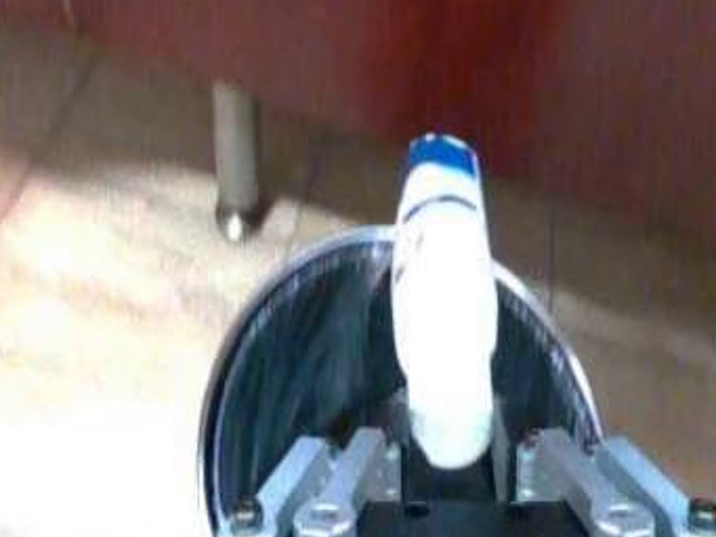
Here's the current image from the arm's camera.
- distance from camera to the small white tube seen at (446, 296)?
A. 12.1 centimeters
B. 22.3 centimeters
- B
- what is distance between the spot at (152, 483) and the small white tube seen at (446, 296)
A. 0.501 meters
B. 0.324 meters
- A
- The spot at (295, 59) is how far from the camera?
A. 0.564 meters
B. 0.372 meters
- A
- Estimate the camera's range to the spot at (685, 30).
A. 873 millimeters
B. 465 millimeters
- B
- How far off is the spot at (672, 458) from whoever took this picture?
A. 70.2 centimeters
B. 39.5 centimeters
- A
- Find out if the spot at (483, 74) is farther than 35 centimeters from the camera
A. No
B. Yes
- B
